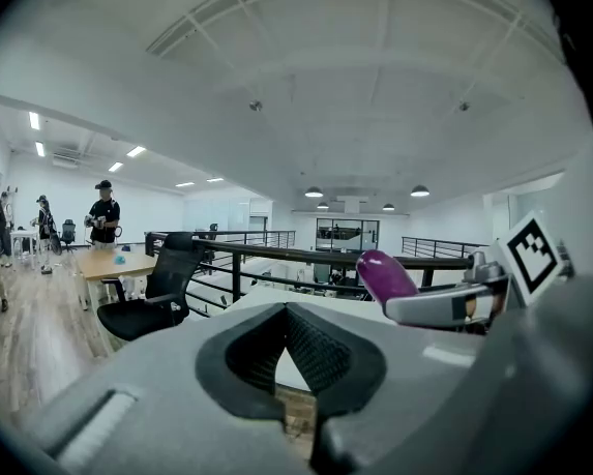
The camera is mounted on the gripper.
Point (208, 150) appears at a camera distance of 1.36 m.
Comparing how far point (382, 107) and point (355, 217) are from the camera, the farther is point (355, 217).
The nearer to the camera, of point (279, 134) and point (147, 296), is point (147, 296).
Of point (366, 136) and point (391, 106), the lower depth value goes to point (391, 106).
